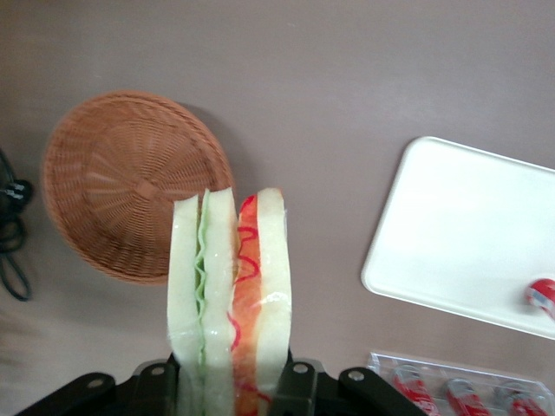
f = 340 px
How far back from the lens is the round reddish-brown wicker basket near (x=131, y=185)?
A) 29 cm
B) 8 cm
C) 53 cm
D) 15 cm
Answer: C) 53 cm
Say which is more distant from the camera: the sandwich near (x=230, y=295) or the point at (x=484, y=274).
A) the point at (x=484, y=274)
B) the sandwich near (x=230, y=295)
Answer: A) the point at (x=484, y=274)
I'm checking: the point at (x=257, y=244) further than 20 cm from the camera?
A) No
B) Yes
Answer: A) No
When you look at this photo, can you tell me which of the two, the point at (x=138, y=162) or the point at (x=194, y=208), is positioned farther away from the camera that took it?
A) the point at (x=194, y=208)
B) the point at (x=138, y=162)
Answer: B) the point at (x=138, y=162)
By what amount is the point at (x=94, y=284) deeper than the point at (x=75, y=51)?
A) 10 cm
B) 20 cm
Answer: A) 10 cm
